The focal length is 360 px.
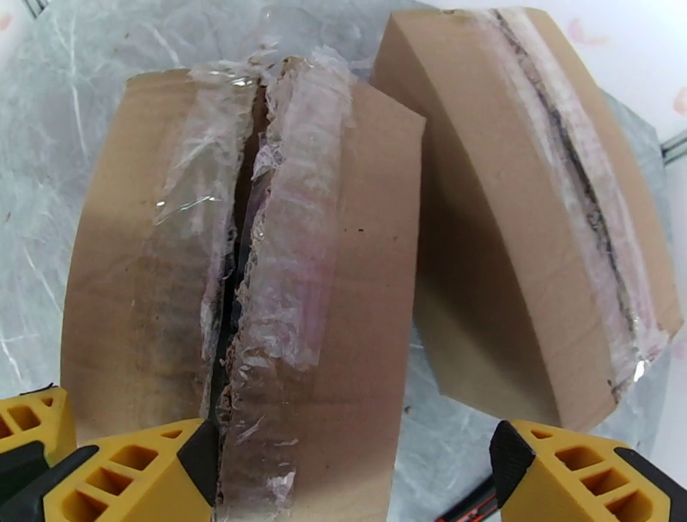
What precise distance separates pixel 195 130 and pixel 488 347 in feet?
0.563

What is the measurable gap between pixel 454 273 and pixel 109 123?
0.345m

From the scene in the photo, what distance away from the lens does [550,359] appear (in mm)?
132

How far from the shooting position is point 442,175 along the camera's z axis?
16.7 centimetres

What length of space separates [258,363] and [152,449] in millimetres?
45

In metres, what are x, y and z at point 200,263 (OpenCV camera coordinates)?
(-0.051, 0.000, 0.113)

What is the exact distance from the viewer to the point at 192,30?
309mm

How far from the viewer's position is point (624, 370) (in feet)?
0.449

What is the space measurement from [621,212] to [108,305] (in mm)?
240

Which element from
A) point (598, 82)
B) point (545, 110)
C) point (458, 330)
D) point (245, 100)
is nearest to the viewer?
point (245, 100)

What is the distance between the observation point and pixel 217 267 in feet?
0.374

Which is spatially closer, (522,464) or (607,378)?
(522,464)

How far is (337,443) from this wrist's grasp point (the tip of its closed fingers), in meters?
0.027

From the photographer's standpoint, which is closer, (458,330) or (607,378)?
(607,378)

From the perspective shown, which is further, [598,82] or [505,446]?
[598,82]

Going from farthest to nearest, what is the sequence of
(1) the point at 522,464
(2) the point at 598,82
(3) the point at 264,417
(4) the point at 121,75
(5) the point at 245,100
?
(2) the point at 598,82
(4) the point at 121,75
(5) the point at 245,100
(3) the point at 264,417
(1) the point at 522,464

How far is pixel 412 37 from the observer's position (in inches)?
5.76

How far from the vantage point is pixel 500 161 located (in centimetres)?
14.2

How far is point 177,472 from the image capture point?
0.212 feet

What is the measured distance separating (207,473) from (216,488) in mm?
11

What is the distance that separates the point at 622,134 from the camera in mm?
165

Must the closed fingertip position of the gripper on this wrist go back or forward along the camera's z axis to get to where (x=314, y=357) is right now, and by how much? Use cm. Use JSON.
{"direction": "forward", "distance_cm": 2.4}

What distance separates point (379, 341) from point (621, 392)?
0.134 metres

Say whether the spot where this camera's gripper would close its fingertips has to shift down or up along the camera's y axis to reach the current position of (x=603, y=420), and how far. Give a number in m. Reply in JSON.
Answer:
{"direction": "down", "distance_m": 0.030}

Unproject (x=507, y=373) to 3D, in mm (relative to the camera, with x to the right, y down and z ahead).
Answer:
(78, 56, 166)

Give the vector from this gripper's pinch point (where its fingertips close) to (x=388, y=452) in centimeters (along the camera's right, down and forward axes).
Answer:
(1.1, 2.1, 3.0)

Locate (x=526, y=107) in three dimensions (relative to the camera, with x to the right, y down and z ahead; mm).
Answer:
(85, -76, 150)
